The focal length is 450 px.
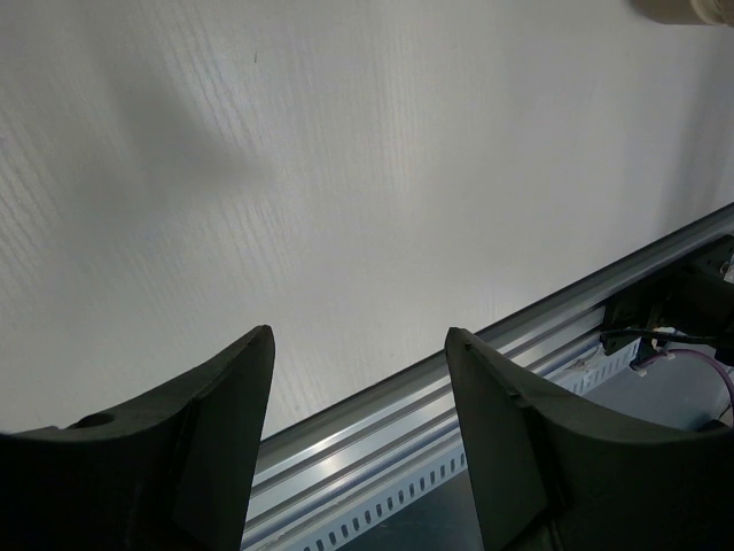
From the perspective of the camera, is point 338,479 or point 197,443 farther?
point 338,479

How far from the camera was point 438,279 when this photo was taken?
295mm

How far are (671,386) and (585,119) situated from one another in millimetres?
473

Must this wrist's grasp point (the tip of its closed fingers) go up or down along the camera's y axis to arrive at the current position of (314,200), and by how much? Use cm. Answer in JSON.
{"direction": "up", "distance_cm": 6.0}

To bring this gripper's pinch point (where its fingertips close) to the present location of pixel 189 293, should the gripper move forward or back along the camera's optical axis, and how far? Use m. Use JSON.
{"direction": "forward", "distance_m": 0.066}

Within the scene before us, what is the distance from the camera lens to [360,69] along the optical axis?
210 mm

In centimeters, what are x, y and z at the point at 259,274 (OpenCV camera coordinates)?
(-5.6, -0.2, 23.0)

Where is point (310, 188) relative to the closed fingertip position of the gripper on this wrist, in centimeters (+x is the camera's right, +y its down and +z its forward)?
(-2.7, -6.5, 7.4)

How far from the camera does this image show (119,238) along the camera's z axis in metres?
0.190

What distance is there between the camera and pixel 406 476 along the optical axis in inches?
14.55

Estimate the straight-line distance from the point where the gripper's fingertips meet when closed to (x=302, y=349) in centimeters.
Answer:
12.3

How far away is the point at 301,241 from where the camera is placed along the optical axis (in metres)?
0.234

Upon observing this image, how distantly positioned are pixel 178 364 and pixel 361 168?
5.45 inches

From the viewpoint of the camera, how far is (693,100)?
351mm

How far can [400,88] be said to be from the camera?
225 mm

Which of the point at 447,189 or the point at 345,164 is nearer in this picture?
the point at 345,164

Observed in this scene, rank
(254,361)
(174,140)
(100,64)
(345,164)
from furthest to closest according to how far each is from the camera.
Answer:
(345,164) → (174,140) → (100,64) → (254,361)

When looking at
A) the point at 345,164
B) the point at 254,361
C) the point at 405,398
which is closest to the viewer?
the point at 254,361

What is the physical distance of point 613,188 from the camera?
0.349 meters

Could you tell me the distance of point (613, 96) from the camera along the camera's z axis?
0.998ft

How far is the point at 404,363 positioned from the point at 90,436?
26.6 centimetres

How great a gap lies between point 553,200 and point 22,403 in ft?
1.088

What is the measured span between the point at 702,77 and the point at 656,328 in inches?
9.68

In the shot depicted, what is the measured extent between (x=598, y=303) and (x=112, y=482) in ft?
1.416

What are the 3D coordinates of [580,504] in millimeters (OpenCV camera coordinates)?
(29, 31, 61)

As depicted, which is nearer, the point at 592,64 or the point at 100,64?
the point at 100,64

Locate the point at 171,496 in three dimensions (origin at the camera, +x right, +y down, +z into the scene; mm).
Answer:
(-32, 35, 72)
